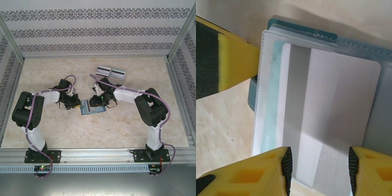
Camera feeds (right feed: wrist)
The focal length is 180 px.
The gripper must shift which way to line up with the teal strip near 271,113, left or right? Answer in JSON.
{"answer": "left"}
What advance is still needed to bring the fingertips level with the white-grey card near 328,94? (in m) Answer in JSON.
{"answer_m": 0.017}
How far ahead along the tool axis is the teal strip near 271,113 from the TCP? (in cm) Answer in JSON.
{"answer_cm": 3.5}
